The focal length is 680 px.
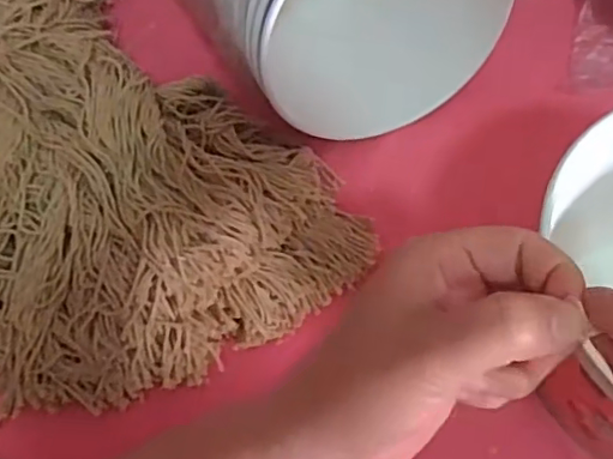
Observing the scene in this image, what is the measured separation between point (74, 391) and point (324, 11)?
0.310 metres

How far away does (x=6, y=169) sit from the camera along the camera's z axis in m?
0.419

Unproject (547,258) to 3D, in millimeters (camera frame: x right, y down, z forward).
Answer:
(84, 10, 226)

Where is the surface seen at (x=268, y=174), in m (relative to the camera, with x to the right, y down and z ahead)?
(-0.021, -0.034, 0.409)

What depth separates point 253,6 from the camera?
357 millimetres

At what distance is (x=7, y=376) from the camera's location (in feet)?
1.298

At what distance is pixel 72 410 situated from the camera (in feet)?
1.272

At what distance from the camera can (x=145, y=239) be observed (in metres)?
0.386

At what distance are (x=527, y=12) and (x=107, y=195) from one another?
0.331 meters

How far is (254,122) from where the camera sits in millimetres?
450

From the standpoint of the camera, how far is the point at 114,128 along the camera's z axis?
40.0 centimetres

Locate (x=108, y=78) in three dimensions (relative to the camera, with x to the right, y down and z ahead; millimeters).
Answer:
(-113, -89, 410)

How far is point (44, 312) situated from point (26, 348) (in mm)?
21

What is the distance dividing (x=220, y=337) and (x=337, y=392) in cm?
18.3

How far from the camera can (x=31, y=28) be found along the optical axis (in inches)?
17.36

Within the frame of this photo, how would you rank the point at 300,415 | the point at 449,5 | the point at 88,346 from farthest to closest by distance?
1. the point at 449,5
2. the point at 88,346
3. the point at 300,415

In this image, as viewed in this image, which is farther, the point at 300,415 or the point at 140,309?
the point at 140,309

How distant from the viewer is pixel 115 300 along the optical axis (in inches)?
15.08

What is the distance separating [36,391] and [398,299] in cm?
23.7

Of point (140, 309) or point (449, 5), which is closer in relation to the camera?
point (140, 309)

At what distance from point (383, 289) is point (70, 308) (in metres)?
0.216

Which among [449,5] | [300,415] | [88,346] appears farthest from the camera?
[449,5]

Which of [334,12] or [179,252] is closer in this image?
[179,252]
